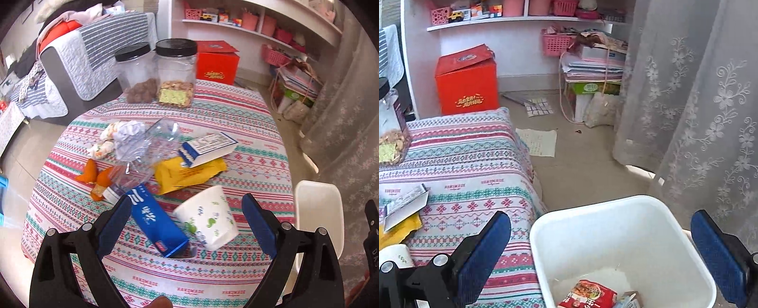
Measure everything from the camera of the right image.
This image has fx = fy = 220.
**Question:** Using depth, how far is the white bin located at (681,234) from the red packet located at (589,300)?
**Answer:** around 22.7 cm

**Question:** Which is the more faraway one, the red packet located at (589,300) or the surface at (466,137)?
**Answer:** the surface at (466,137)

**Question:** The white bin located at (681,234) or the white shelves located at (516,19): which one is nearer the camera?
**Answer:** the white bin

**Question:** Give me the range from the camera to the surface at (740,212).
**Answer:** around 36.8 cm

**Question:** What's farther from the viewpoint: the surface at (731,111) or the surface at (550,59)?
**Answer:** the surface at (550,59)

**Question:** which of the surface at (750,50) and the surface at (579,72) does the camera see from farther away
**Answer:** the surface at (579,72)

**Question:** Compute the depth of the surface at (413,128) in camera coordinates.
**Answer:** around 45.2 cm

